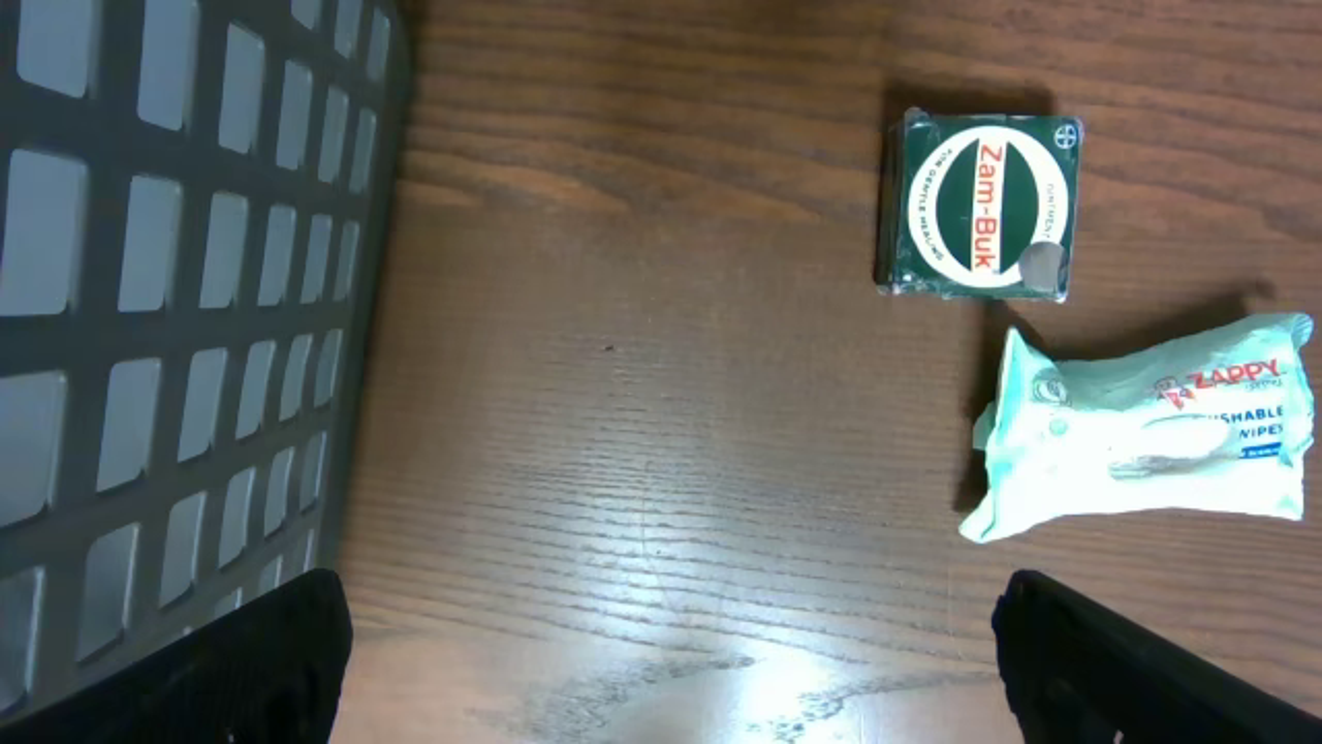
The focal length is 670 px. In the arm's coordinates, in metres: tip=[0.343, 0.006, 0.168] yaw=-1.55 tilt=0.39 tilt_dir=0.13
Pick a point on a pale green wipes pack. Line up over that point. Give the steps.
Pale green wipes pack: at (1172, 424)
Going straight down, the gripper lands at: (683, 426)
Error right in the image ≈ 0.166 m
Error up in the image ≈ 0.009 m
Image right, in the arm's axes = (cos(yaw), sin(yaw)) = (cos(-1.55), sin(-1.55)) = (0.021, -1.000)
Image up, in the arm's axes = (-sin(yaw), cos(yaw)) = (1.000, 0.021)
Move = error right * image right + error up * image up = 0.166 * (0.021, -1.000) + 0.009 * (1.000, 0.021) = (0.012, -0.166) m
Goal = tip + move = (0.343, 0.006) + (0.012, -0.166) = (0.355, -0.160) m
Length of the move = sqrt(0.012^2 + (-0.166)^2) = 0.166 m
Lined up before the move (within 0.02 m)? 0.166 >= 0.02, so no
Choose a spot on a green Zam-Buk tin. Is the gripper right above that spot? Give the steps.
Green Zam-Buk tin: at (980, 178)
Going straight down, the gripper lands at: (683, 426)
Error right in the image ≈ 0.103 m
Error up in the image ≈ 0.093 m
Image right, in the arm's axes = (cos(yaw), sin(yaw)) = (cos(-1.55), sin(-1.55)) = (0.021, -1.000)
Image up, in the arm's axes = (-sin(yaw), cos(yaw)) = (1.000, 0.021)
Move = error right * image right + error up * image up = 0.103 * (0.021, -1.000) + 0.093 * (1.000, 0.021) = (0.095, -0.101) m
Goal = tip + move = (0.343, 0.006) + (0.095, -0.101) = (0.438, -0.095) m
Length of the move = sqrt(0.095^2 + (-0.101)^2) = 0.139 m
Lined up (within 0.02 m)? 0.139 >= 0.02, so no
